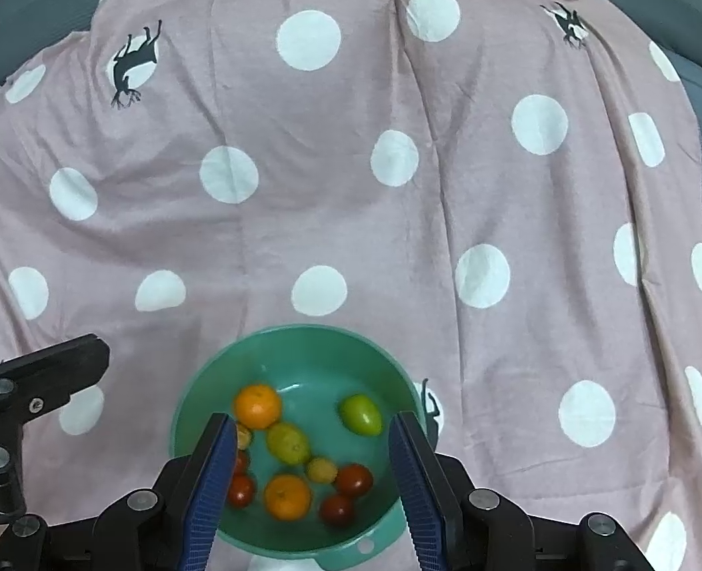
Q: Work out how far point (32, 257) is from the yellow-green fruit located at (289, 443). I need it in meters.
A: Roughly 0.422m.
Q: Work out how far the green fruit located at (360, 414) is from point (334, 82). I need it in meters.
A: Roughly 0.340m.
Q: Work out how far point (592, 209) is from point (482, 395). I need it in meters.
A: Roughly 0.238m.
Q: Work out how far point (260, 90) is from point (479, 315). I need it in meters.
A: Roughly 0.338m.
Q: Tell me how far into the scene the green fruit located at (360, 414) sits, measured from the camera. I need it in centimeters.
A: It's about 35.9cm away.
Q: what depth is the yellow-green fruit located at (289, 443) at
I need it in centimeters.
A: Estimated at 33.7cm.
